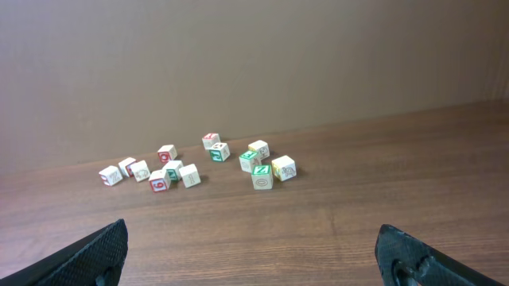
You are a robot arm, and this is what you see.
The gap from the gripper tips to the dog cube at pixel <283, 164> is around 34.8 centimetres.
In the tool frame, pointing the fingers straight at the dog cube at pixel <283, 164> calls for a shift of 5.1 centimetres to the right and 14.5 centimetres down.
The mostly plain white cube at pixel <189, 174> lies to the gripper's left.
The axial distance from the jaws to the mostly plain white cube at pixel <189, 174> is 33.7 centimetres.
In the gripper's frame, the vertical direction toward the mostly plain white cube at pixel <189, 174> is down.
